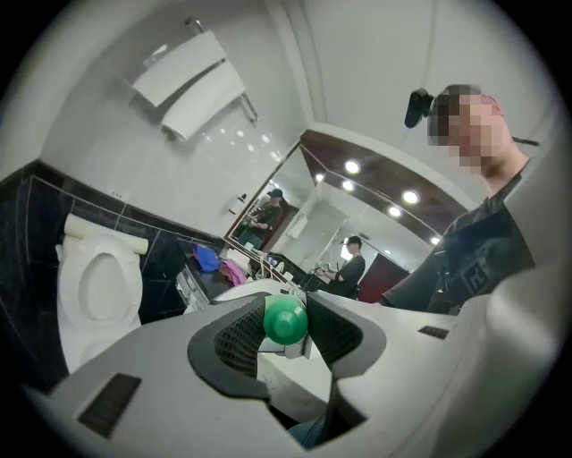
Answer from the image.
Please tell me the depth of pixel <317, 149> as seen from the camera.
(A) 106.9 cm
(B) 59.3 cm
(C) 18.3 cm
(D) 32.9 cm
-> A
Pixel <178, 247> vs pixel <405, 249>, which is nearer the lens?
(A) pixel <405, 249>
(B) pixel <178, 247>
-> B
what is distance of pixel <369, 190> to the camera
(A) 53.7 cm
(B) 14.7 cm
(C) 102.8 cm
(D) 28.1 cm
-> C
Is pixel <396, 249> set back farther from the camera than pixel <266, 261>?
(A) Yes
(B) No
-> A
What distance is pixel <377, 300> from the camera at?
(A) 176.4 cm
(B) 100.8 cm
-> A
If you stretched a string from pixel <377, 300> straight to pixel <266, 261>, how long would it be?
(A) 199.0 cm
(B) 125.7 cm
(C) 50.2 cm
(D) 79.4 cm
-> A
